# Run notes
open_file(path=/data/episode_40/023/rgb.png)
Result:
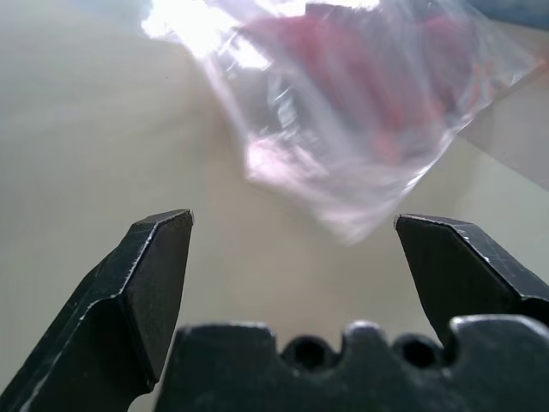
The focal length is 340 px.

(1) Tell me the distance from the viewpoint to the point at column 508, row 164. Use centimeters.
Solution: 22.2
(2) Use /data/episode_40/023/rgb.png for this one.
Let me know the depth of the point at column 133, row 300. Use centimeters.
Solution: 6.1
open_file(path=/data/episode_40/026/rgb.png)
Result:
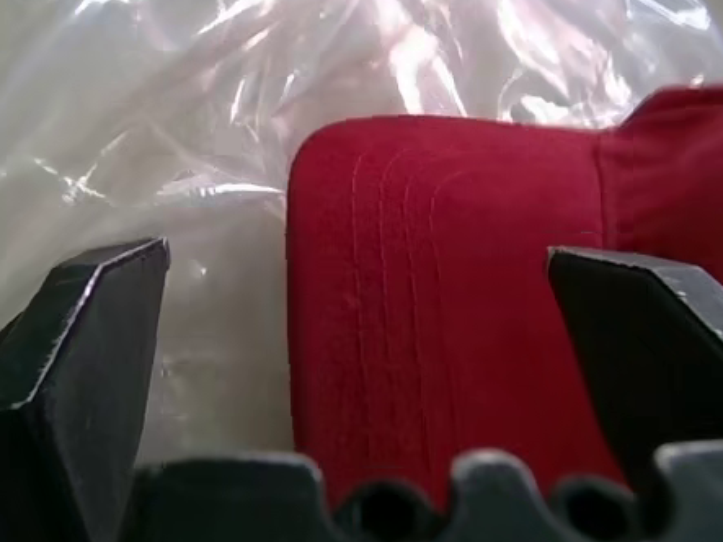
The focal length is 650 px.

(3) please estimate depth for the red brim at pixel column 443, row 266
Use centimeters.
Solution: 13.5
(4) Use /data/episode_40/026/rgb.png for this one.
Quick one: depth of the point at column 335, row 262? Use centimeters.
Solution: 12.9
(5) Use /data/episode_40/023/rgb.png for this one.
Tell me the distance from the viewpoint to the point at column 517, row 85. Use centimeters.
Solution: 27.0
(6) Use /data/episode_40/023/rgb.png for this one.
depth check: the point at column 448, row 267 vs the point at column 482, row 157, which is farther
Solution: point at column 482, row 157
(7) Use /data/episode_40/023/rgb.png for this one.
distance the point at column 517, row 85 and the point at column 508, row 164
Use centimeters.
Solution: 9.5
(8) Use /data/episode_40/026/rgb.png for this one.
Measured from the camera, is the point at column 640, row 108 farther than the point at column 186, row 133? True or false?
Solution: true
